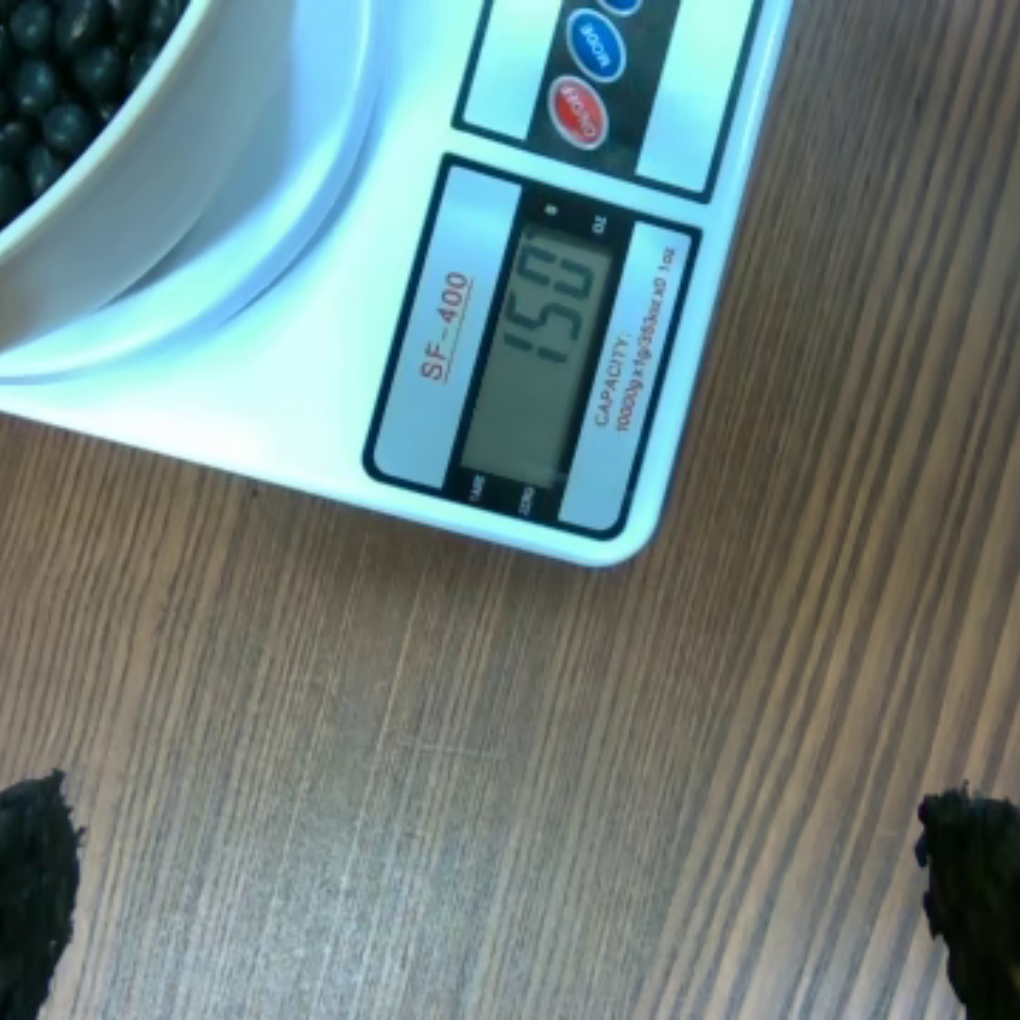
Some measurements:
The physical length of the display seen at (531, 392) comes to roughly five centimetres.
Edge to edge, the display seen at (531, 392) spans two centimetres.
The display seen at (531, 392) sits nineteen centimetres from the camera.
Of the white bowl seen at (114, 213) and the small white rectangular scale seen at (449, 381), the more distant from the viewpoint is the small white rectangular scale.
